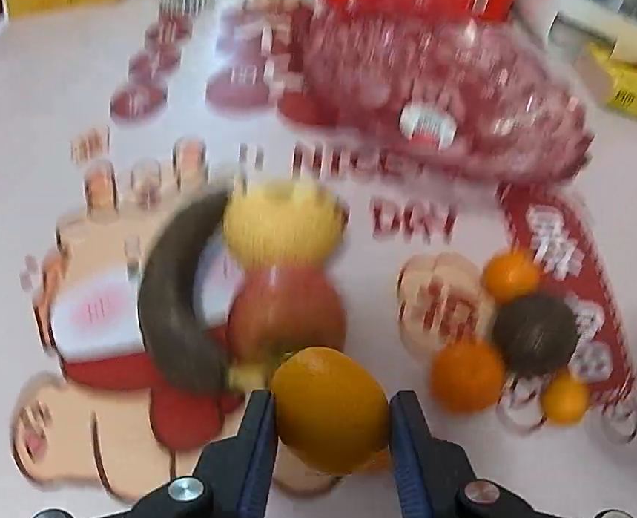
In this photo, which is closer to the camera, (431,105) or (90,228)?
(90,228)

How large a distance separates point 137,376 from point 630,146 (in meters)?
0.603

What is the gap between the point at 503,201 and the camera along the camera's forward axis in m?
0.374

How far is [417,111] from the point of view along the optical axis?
1.383ft

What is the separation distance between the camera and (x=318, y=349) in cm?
12.3

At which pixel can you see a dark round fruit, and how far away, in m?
(533,333), 0.250 m

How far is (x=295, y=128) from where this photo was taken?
15.27 inches

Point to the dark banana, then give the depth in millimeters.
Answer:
(173, 300), 250 millimeters

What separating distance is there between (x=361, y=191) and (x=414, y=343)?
130mm

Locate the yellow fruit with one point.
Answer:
[281, 225]

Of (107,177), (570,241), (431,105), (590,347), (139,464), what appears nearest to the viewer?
(139,464)

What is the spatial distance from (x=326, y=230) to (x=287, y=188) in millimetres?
35

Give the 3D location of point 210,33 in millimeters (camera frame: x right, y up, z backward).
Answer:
(-124, 259, -468)

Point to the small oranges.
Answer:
(466, 374)

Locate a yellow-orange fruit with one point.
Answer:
[329,407]

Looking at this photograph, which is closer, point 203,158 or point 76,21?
point 203,158

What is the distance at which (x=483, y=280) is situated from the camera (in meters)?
0.311

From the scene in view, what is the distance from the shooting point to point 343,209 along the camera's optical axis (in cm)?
34.1

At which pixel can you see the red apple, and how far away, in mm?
(288, 315), 222 mm

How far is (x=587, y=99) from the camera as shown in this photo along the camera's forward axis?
1.715 feet

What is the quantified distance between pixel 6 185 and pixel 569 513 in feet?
1.617

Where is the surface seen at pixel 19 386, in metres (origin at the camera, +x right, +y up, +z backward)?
(-0.188, -0.076, -0.234)

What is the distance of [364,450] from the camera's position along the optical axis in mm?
112
